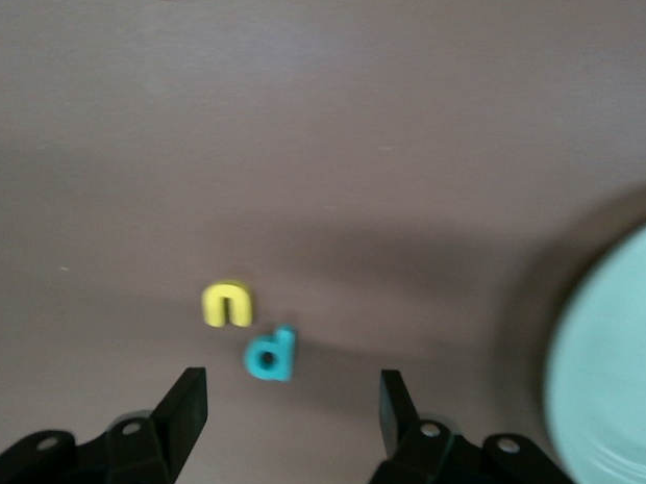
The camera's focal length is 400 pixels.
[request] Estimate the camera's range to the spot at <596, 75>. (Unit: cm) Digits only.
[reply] 19.1
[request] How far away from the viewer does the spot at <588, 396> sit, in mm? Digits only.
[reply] 221
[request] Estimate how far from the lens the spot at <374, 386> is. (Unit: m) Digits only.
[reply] 0.233
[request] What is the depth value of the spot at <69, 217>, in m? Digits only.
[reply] 0.214
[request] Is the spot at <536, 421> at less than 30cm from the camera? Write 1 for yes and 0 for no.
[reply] 1
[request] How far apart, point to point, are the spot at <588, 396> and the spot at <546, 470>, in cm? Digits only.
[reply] 16.1
